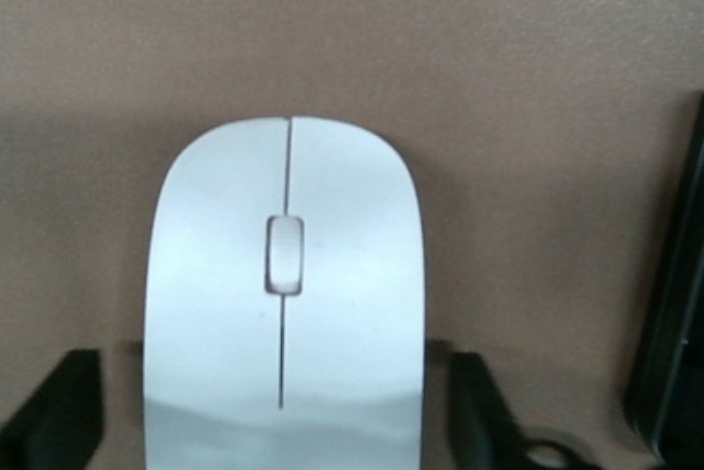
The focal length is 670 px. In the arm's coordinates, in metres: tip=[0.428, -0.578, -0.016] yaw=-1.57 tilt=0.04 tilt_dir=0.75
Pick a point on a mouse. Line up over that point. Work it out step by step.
Mouse: at (286, 305)
Going straight down, the gripper lands at: (275, 402)
Offset right in the picture ≈ 0.006 m
Offset up in the picture ≈ 0.034 m
Picture right, in the arm's axes = (cos(yaw), sin(yaw)) = (cos(-1.57), sin(-1.57)) = (0.001, -1.000)
Picture up, in the arm's axes = (-sin(yaw), cos(yaw)) = (1.000, 0.001)
Move = offset right × picture right + offset up × picture up = 0.006 × (0.001, -1.000) + 0.034 × (1.000, 0.001) = (0.034, -0.006) m
Goal = tip + move = (0.428, -0.578) + (0.034, -0.006) = (0.462, -0.584) m
Distance to move = √(0.034² + (-0.006)²) = 0.035 m
Lined up already (within 0.02 m)? 0.035 ≥ 0.02, so no
